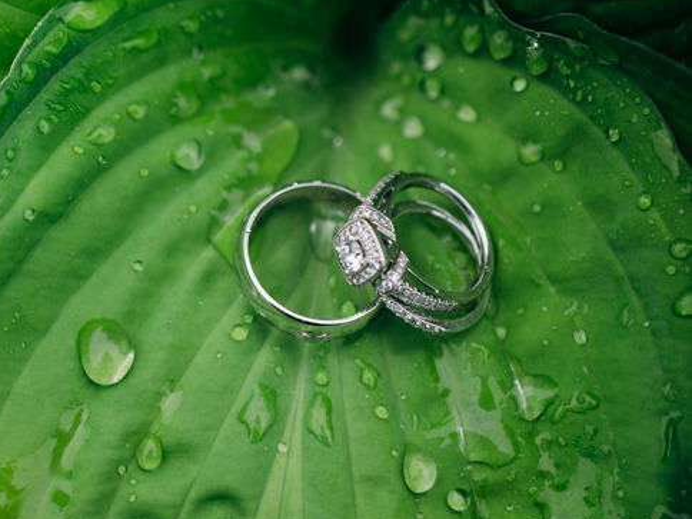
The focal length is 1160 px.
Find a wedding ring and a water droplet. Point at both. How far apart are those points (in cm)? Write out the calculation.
Wedding ring: at (265, 296), depth ≈ 15.4 cm
Water droplet: at (105, 351), depth ≈ 15.2 cm
Offset in the image plane ≈ 2.2 cm
Depth offset = 15.4 - 15.2 = 0.2 cm
Straight-line distance = √(offset in the image plane² + depth offset²) = √(2.2² + 0.2²) = 2.2 cm
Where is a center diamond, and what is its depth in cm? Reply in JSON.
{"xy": [363, 245], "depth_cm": 15.6}
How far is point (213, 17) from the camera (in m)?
0.17
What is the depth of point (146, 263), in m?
0.15
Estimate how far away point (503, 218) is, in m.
0.16
